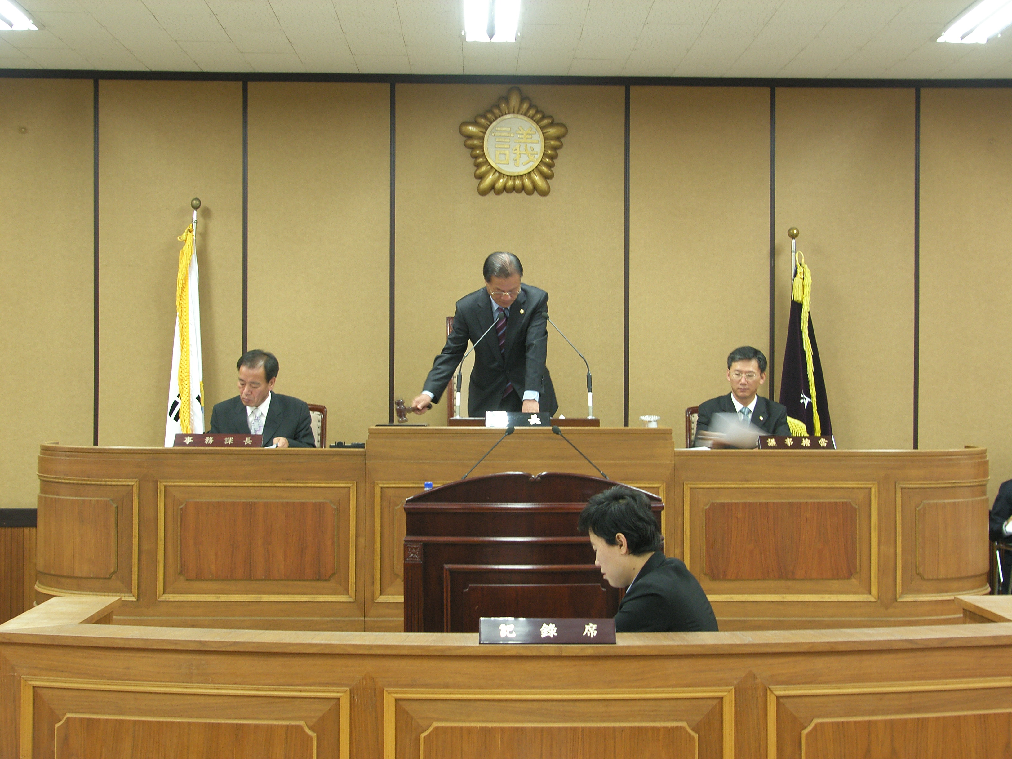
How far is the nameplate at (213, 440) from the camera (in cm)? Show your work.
Opposite edges: (174, 439), (262, 440)
True span ≈ 38.6 cm
Span in the image = sqrt((262 - 174)^2 + (440 - 439)^2) = 88 px
Focal length ≈ 1610 px
Depth = focal length * true span / span in the image = 1610 * 38.6 / 88 = 706.2 cm
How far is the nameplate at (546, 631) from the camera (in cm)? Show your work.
Opposite edges: (479, 630), (615, 630)
True span ≈ 36.4 cm
Span in the image = 615 - 479 = 136 px
Depth = focal length * true span / span in the image = 1610 * 36.4 / 136 = 430.9 cm
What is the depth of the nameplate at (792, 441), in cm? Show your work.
Opposite edges: (758, 442), (835, 442)
True span ≈ 34.0 cm
Span in the image = 835 - 758 = 77 px
Depth = focal length * true span / span in the image = 1610 * 34.0 / 77 = 710.9 cm
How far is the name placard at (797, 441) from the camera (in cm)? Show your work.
Opposite edges: (758, 442), (834, 442)
True span ≈ 33.8 cm
Span in the image = 834 - 758 = 76 px
Depth = focal length * true span / span in the image = 1610 * 33.8 / 76 = 716.0 cm
